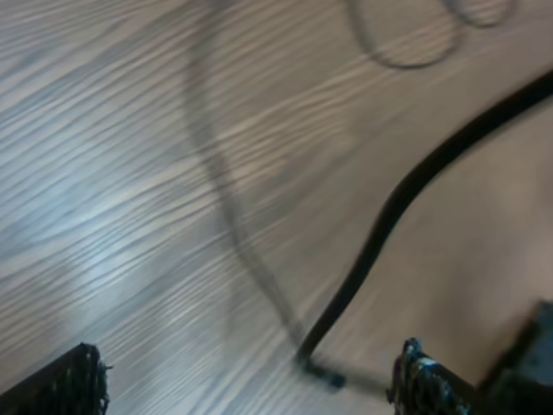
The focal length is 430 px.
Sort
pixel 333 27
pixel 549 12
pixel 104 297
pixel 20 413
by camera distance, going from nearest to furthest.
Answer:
pixel 20 413, pixel 104 297, pixel 333 27, pixel 549 12

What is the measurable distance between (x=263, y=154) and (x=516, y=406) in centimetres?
34.9

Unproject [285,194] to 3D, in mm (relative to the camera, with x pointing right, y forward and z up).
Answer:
(7, 392, 12)

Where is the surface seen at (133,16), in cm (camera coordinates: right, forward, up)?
(-11.8, 34.9, 15.7)

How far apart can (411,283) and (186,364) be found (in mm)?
246

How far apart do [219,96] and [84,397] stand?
320mm

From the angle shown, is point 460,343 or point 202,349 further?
point 460,343

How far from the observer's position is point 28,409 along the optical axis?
6.5cm

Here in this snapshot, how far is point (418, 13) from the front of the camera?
516 millimetres

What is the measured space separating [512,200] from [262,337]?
1.247ft

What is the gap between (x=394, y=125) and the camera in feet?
1.543

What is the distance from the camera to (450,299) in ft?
1.550

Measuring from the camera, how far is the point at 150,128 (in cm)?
34.1

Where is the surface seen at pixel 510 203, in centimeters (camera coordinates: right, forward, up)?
(29.0, 54.6, 0.5)

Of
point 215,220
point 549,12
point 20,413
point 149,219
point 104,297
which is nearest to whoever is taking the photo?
point 20,413

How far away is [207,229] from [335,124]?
0.173m

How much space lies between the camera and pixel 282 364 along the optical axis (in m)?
0.365

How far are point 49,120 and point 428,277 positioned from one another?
388 mm

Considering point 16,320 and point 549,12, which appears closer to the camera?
point 16,320

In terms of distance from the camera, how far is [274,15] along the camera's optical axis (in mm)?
417

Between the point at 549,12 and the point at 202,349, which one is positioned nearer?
the point at 202,349

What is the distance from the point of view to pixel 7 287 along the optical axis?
277 mm

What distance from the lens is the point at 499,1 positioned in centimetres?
60.2
